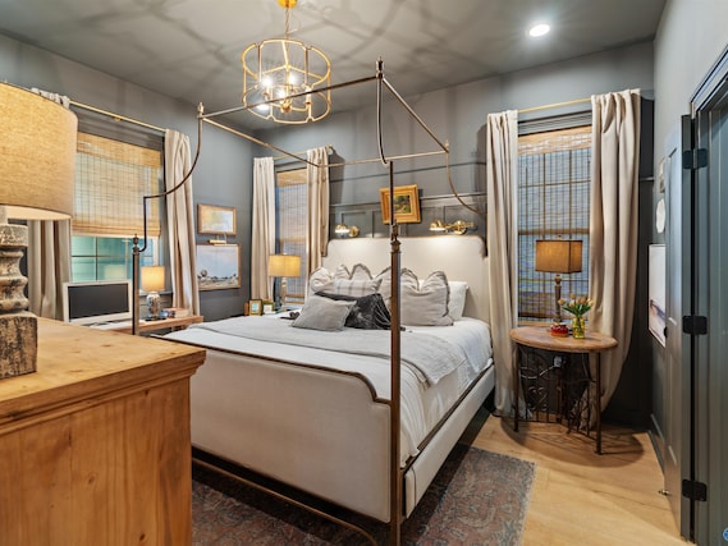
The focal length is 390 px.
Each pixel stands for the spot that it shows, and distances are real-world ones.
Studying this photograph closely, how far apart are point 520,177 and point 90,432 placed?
3.62 metres

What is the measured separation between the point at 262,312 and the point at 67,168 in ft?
12.1

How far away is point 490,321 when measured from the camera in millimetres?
3496

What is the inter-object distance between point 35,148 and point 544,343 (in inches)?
113

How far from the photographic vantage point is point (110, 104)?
364cm

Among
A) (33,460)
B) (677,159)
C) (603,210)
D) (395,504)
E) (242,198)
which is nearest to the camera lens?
(33,460)

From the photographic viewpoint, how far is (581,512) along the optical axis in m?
2.08

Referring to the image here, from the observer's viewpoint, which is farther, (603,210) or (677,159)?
(603,210)

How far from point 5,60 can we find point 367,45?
2.81 metres

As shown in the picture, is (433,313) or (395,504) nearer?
(395,504)

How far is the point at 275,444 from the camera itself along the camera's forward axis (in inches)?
77.8

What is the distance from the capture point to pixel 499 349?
3437mm

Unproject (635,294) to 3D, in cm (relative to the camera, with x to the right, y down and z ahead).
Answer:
(218, 17, 308)

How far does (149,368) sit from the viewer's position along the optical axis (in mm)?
785

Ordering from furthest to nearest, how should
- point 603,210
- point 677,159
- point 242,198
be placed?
point 242,198
point 603,210
point 677,159

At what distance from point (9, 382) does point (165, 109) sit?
418 cm

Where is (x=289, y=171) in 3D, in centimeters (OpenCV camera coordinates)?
(-93, -127, 487)

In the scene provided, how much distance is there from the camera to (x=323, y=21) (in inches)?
111

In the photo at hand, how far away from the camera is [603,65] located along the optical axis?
3191 mm

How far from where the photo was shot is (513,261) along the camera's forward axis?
3405mm

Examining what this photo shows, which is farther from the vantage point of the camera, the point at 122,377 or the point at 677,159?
the point at 677,159

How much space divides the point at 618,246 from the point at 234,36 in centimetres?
344

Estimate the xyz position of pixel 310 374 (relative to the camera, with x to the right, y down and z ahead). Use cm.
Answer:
(-26, 48, 185)
